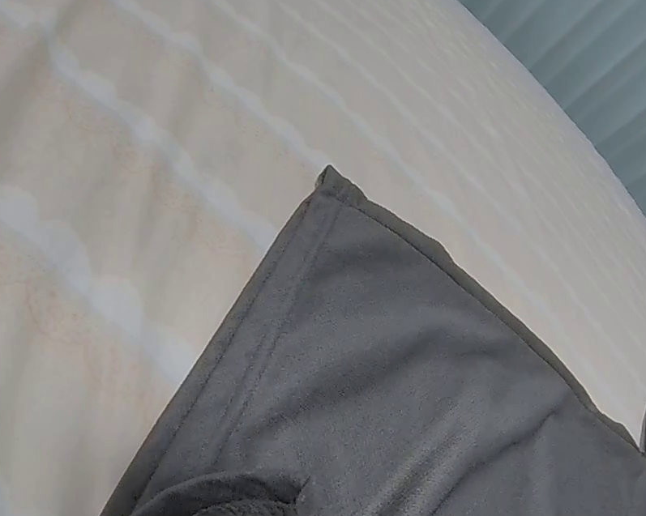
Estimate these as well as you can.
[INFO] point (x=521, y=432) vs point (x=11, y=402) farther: point (x=521, y=432)
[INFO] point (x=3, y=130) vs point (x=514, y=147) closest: point (x=3, y=130)
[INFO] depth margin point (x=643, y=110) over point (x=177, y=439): 114.4 cm
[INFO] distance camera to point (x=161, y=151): 19.2 cm
